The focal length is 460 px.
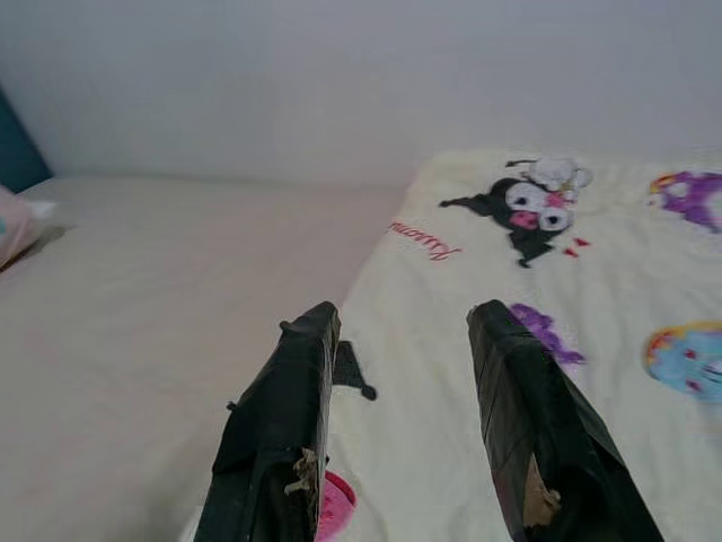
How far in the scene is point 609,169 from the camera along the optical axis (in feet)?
2.411

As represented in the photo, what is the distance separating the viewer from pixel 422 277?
635mm

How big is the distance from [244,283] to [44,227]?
0.526 metres

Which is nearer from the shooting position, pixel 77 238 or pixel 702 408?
pixel 702 408

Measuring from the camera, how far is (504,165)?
787mm

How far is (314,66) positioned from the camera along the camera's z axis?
2.853 ft

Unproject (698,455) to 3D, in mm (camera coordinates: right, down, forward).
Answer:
(292, 162, 397)

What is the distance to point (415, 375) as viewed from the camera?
1.643ft

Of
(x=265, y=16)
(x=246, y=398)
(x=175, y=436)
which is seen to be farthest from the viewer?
(x=265, y=16)

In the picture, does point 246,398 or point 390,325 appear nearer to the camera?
point 246,398

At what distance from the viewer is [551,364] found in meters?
0.077

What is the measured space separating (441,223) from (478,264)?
12.0 centimetres

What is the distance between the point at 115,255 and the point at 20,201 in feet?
0.805

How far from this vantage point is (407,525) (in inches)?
14.86

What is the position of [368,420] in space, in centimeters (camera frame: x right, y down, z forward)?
(0.9, 15.4, 46.5)

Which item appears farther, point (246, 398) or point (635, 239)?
point (635, 239)

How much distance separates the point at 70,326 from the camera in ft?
2.625

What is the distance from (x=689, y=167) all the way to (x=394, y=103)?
1.606 feet

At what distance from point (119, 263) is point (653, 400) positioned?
0.890m

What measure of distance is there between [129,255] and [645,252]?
892mm

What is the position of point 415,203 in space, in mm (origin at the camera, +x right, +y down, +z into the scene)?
(97, -109, 800)

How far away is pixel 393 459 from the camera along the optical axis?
0.428 metres

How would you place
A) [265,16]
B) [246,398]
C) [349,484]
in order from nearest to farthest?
1. [246,398]
2. [349,484]
3. [265,16]
